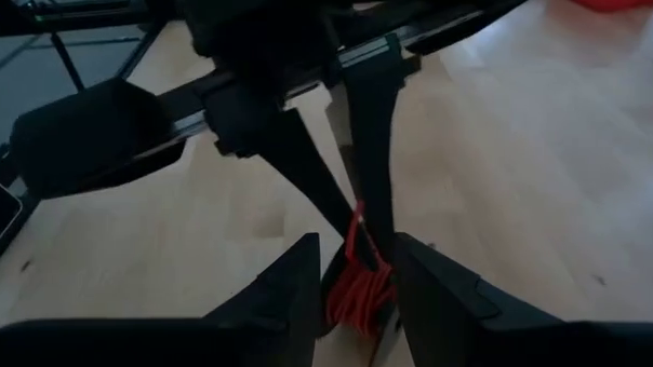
I want the one farther from the camera, the spot at pixel (x=568, y=110) or the spot at pixel (x=335, y=214).

spot at pixel (x=568, y=110)

I want the one farther from the camera, the spot at pixel (x=495, y=138) or the spot at pixel (x=85, y=132).

spot at pixel (x=495, y=138)

I want the one farther from the camera, the spot at pixel (x=378, y=198) or the spot at pixel (x=616, y=98).

spot at pixel (x=616, y=98)

distance camera the spot at pixel (x=265, y=157)
I need it in mm. Just the number.

123

What's the spatial distance between the spot at pixel (x=568, y=110) and the spot at pixel (x=616, y=98), in mm? Just the number.

52

